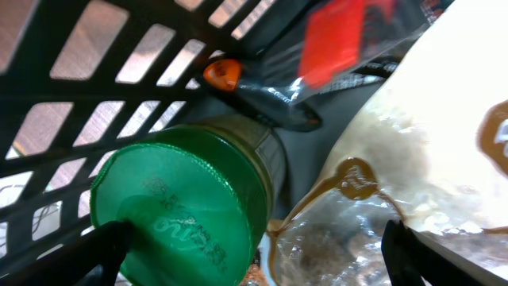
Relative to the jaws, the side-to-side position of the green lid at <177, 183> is 25mm to the left.
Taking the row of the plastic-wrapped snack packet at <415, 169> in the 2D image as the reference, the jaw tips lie below it.
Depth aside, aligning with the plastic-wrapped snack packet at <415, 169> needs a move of 79mm to the right and 6mm up.
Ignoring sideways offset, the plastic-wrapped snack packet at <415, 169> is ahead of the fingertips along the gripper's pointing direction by 36mm.
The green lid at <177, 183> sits 85mm from the camera.
